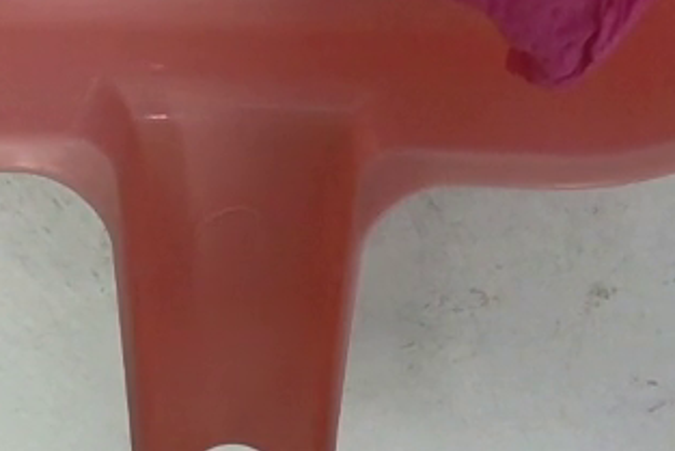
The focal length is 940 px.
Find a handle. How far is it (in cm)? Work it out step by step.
Position in the image: (233, 225)
Opposite edges: (130, 388), (339, 388)
Span in pixels = 339 - 130 = 209 px
Actual span ≈ 2.5 cm
Distance from the camera = focal length * actual span / span in pixels = 940 * 2.5 / 209 = 11.2 cm
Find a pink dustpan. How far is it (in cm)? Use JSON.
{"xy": [76, 14], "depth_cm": 11.3}
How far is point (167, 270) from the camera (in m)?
0.10
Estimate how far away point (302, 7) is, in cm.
11.3
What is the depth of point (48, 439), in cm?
20.6
